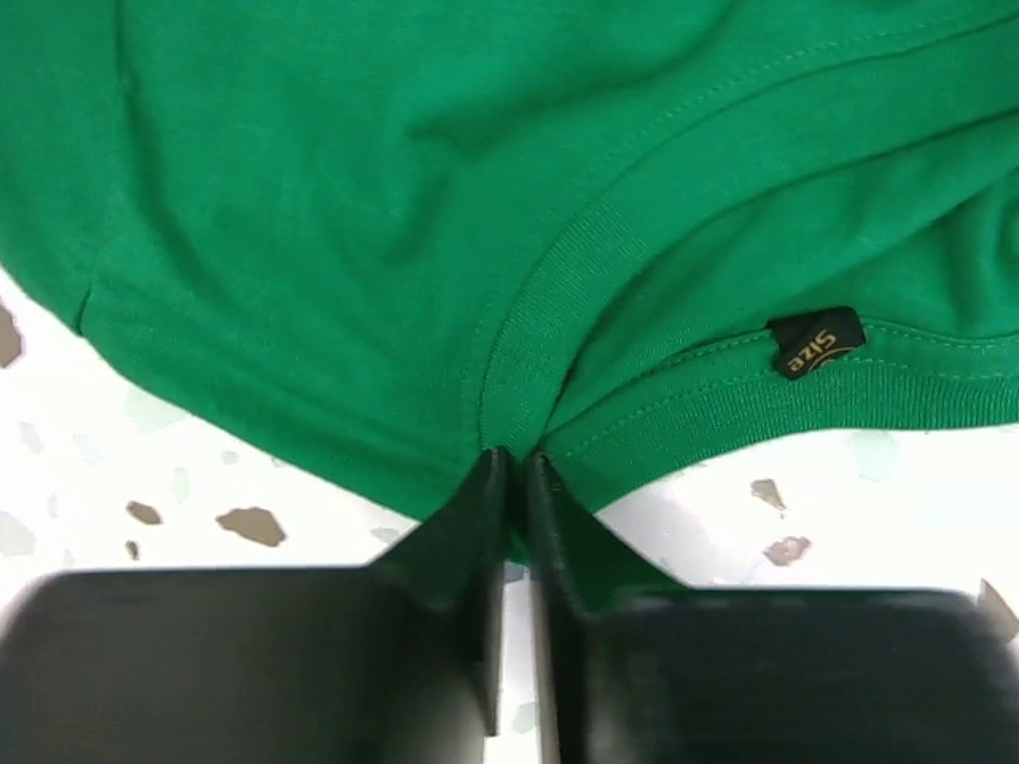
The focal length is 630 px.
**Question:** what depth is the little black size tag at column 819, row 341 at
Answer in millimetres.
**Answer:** About 128 millimetres.

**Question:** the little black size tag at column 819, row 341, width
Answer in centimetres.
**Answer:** About 1.1 centimetres.

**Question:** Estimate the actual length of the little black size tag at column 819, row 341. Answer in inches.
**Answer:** About 0.7 inches.

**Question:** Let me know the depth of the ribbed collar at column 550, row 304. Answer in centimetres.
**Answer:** About 13.2 centimetres.

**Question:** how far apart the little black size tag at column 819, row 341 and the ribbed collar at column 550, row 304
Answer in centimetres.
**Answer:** About 5.6 centimetres.

